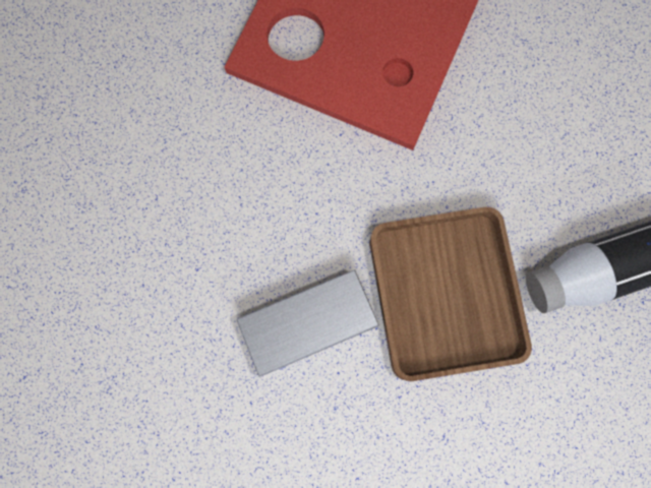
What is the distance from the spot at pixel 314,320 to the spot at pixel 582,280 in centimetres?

18 cm

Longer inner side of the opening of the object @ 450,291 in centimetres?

10 cm

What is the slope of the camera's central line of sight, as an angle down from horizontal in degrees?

79 deg

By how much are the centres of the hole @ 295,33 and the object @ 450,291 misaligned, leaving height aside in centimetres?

23 cm

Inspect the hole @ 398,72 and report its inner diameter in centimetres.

2 cm

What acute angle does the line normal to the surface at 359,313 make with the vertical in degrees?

0 deg

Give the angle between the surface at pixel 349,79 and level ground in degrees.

0 deg

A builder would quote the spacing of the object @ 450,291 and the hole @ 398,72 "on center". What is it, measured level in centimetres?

17 cm

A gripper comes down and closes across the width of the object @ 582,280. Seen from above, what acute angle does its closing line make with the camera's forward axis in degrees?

19 deg

